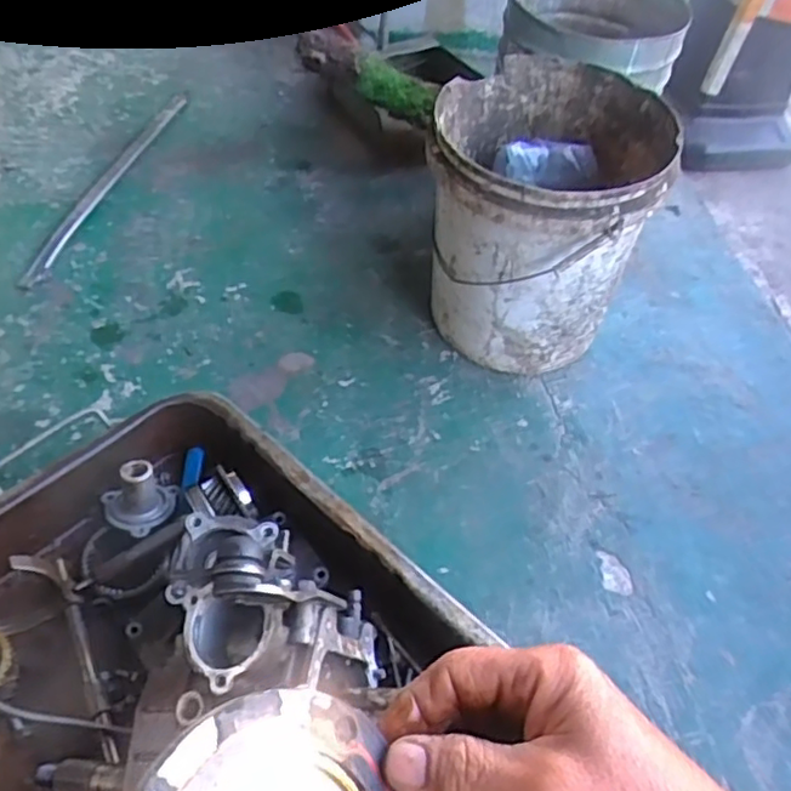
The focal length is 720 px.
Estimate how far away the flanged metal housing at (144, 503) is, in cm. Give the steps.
Opposite edges: (151, 463), (112, 526)
Actual size: about 8.2 cm
Size in pixels = sqrt((151 - 112)^2 + (526 - 463)^2) = 74 px
Distance from the camera = focal length * actual size / size in pixels = 720 * 8.2 / 74 = 79.8 cm
